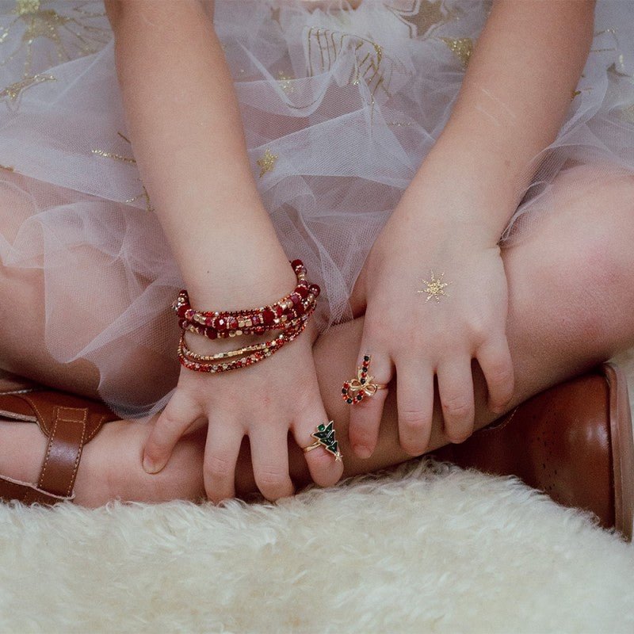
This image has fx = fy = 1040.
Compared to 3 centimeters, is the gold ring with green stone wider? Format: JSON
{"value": false}
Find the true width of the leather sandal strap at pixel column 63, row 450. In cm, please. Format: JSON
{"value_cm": 1.4}
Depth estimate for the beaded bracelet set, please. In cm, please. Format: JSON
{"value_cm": 38.7}
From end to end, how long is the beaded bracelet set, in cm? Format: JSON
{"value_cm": 5.5}
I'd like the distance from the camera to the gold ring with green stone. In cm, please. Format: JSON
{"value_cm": 39.6}
